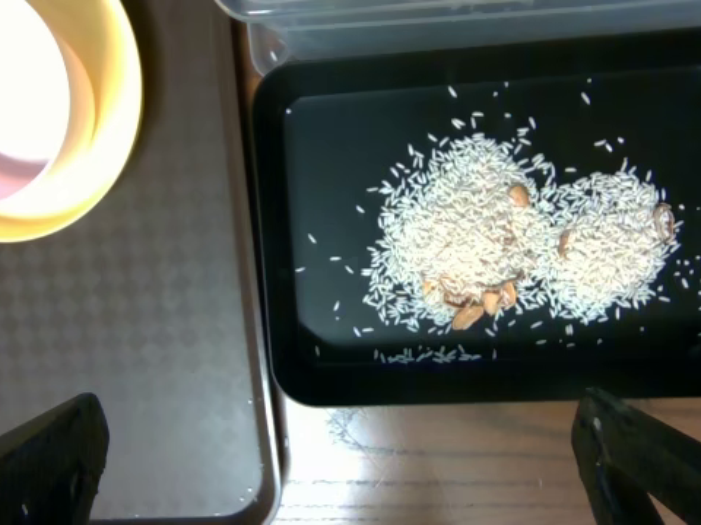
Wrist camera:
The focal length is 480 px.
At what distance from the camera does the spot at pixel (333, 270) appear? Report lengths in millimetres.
The scene depth at the spot at pixel (333, 270) is 294 mm.
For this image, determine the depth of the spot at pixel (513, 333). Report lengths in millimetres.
As far as I can tell, the spot at pixel (513, 333) is 296 mm from the camera.
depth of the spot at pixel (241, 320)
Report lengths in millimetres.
From where the picture was taken, the spot at pixel (241, 320) is about 300 mm away.
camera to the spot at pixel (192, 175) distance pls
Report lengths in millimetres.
The camera sees the spot at pixel (192, 175) at a depth of 288 mm.
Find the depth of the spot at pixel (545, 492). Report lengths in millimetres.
Measured from the camera, the spot at pixel (545, 492) is 314 mm away.
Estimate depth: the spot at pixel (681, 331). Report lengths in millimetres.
As far as I can tell, the spot at pixel (681, 331) is 294 mm from the camera.
